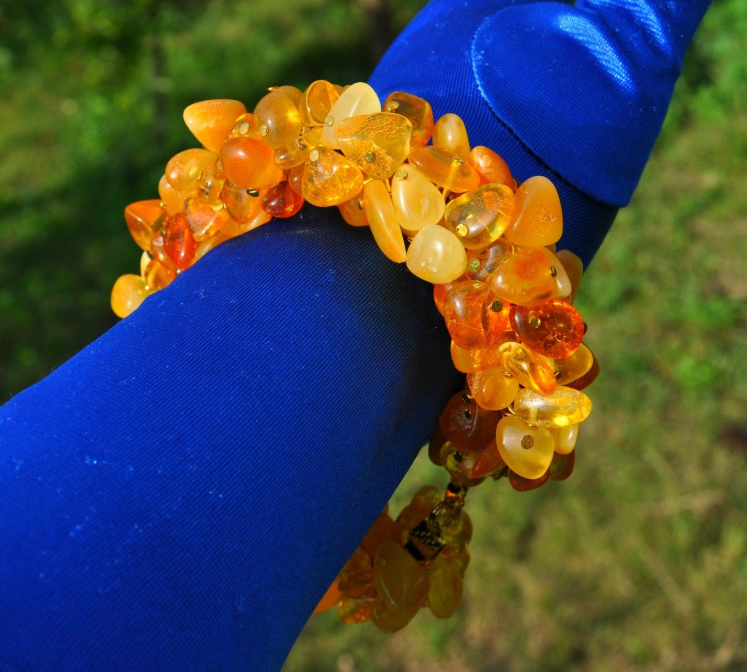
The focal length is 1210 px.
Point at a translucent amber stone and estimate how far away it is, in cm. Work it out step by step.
Location: (384, 221)
Opposite edges: (370, 181), (398, 263)
Apparent size = sqrt((398 - 370)**2 + (263 - 181)**2) = 87 px
Actual size ~ 1.4 cm
Depth = focal length * actual size / apparent size = 1210 * 1.4 / 87 = 19.5 cm
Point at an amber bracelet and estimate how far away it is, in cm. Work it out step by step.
Location: (444, 252)
Opposite edges: (279, 87), (522, 490)
Apparent size = sqrt((522 - 279)**2 + (490 - 87)**2) = 471 px
Actual size ~ 7.7 cm
Depth = focal length * actual size / apparent size = 1210 * 7.7 / 471 = 19.8 cm
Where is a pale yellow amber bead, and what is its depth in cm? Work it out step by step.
Location: (553, 407)
Opposite edges: (513, 408), (591, 407)
Apparent size = sqrt((591 - 513)**2 + (408 - 407)**2) = 78 px
Actual size ~ 1.3 cm
Depth = focal length * actual size / apparent size = 1210 * 1.3 / 78 = 20.2 cm
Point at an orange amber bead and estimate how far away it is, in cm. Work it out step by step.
Location: (549, 327)
Opposite edges: (511, 316), (582, 337)
Apparent size = sqrt((582 - 511)**2 + (337 - 316)**2) = 74 px
Actual size ~ 1.2 cm
Depth = focal length * actual size / apparent size = 1210 * 1.2 / 74 = 19.6 cm
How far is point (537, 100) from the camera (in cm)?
20.7
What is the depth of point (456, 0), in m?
0.235
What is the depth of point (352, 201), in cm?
19.4
